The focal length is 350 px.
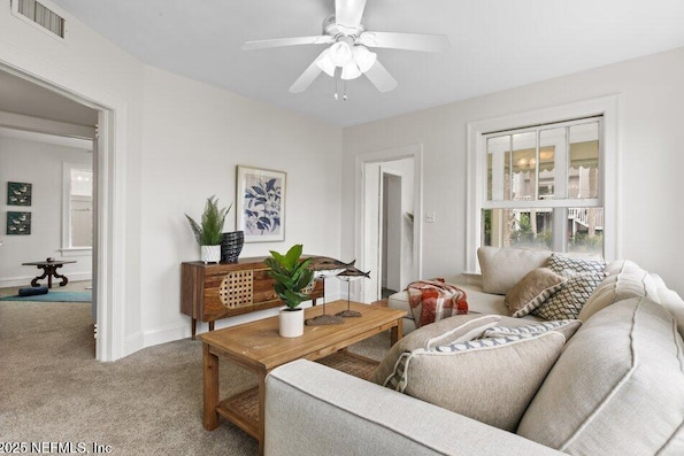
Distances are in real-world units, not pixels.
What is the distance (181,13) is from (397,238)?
4.19 m

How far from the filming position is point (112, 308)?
277cm

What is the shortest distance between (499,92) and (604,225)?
5.12ft

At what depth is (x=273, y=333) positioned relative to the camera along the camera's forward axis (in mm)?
1884

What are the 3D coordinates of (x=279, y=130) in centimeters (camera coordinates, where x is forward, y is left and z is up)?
(418, 73, 115)

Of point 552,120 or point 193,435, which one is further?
point 552,120

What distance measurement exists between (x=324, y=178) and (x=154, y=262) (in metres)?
2.32

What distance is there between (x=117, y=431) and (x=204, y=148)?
245 centimetres

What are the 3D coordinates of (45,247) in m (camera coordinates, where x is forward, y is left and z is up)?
(6.32, 5.16, -0.34)

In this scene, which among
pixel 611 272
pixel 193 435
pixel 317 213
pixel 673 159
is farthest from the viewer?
pixel 317 213

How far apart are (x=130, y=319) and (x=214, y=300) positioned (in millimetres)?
648

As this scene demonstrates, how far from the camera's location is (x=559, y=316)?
2.13 m

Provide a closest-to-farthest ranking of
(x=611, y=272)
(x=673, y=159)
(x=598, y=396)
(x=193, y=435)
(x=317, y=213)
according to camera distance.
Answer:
(x=598, y=396), (x=193, y=435), (x=611, y=272), (x=673, y=159), (x=317, y=213)

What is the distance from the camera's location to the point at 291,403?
0.88 meters

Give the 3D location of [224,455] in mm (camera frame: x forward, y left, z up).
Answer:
(1651, 535, -1042)

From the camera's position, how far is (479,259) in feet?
10.6

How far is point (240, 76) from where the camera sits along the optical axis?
326 centimetres

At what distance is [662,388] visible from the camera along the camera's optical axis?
58cm

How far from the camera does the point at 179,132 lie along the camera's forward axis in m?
3.30

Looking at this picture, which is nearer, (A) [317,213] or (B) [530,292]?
(B) [530,292]

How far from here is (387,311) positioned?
2428mm

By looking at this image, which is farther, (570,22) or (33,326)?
(33,326)

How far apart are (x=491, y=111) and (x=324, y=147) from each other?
2110 millimetres
